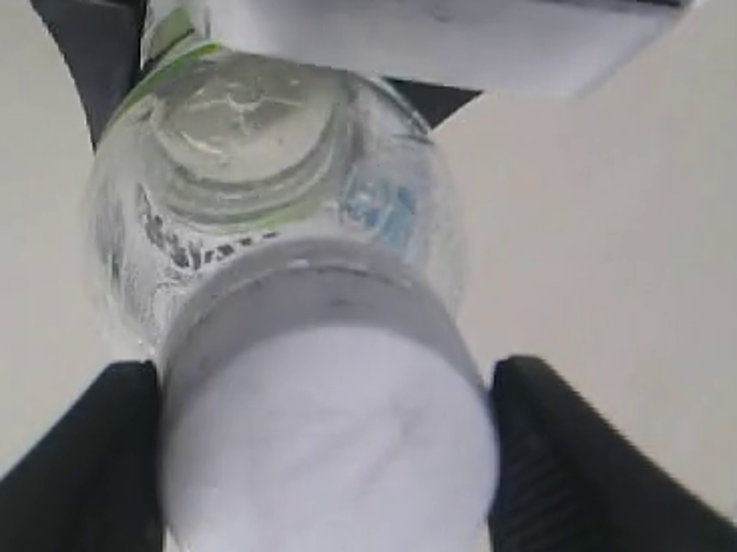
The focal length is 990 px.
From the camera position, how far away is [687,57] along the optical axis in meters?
0.38

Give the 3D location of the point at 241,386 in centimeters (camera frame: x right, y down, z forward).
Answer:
(-1.3, 1.1, 10.2)

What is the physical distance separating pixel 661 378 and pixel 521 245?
107 millimetres

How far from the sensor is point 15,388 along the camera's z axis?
0.34m

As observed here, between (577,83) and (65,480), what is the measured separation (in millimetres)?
97

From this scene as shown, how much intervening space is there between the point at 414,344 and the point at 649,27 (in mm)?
64

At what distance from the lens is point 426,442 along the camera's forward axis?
0.10m

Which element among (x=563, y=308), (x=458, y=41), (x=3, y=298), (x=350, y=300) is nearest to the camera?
(x=350, y=300)

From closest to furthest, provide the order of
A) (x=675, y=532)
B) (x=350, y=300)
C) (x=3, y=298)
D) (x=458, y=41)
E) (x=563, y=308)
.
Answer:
(x=675, y=532), (x=350, y=300), (x=458, y=41), (x=3, y=298), (x=563, y=308)

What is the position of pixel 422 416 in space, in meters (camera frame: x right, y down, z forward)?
(0.005, 0.014, 0.105)

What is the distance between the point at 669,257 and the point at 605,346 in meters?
0.05

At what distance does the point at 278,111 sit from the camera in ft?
0.56

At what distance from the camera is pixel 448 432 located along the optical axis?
10.6 cm

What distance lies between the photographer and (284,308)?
0.352 ft

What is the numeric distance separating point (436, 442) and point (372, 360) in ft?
0.04

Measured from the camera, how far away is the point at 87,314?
338 mm

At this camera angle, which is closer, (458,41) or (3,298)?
(458,41)

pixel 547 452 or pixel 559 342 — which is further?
pixel 559 342

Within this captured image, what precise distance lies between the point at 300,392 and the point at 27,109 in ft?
0.75

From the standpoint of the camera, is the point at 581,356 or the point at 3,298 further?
the point at 581,356

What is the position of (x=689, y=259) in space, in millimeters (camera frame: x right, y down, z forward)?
(134, -8, 426)

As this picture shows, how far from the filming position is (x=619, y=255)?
16.20 inches

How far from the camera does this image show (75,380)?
1.140 feet
